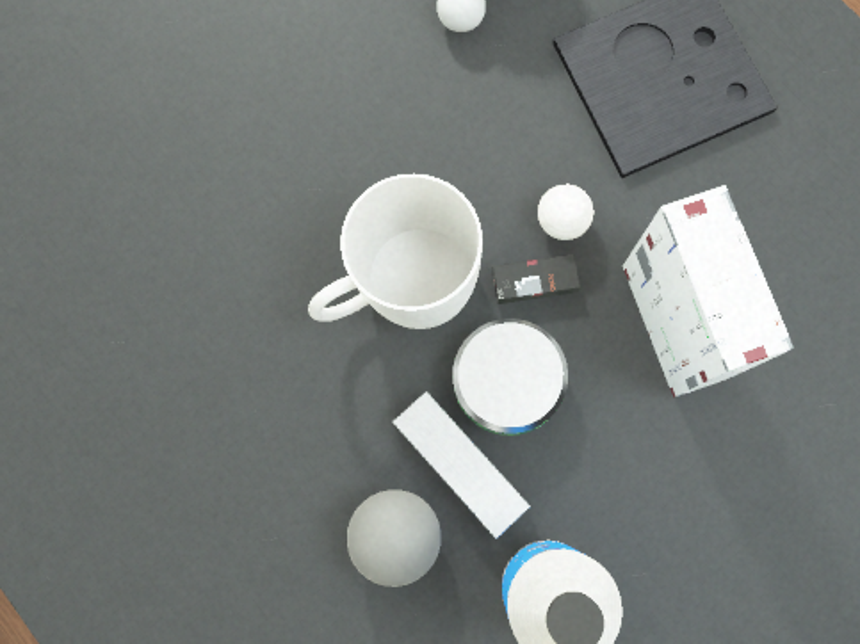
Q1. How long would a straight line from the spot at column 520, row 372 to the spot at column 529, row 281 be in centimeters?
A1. 7.6

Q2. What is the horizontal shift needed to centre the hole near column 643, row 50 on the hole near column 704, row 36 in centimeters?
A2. 5.2

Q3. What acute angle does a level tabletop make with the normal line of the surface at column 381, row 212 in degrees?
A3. 3

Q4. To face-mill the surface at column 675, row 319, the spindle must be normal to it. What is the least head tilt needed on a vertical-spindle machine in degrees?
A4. 90

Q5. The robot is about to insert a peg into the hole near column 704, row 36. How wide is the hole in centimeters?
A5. 1.8

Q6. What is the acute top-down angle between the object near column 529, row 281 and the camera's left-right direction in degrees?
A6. 8

